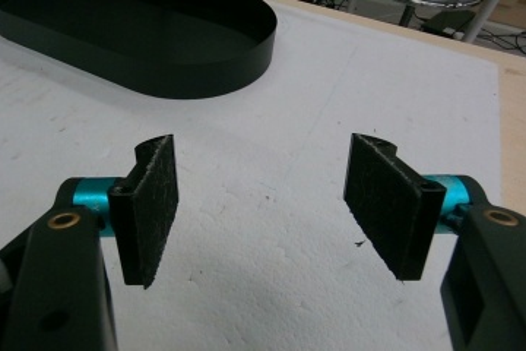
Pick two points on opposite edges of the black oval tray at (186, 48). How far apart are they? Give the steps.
Real size ≈ 20.2 cm
Edge pixels: (35, 49), (272, 49)
Size in pixels = 272 - 35 = 237 px
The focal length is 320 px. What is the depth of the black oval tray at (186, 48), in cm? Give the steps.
Distance from the camera = focal length · real size / size in pixels = 320 · 20.2 / 237 = 27.3 cm
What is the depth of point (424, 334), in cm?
13.8
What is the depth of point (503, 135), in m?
0.239
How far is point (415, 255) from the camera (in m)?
0.080
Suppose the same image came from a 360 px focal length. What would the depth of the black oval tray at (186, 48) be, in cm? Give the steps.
Distance from the camera = focal length · real size / size in pixels = 360 · 20.2 / 237 = 30.7 cm
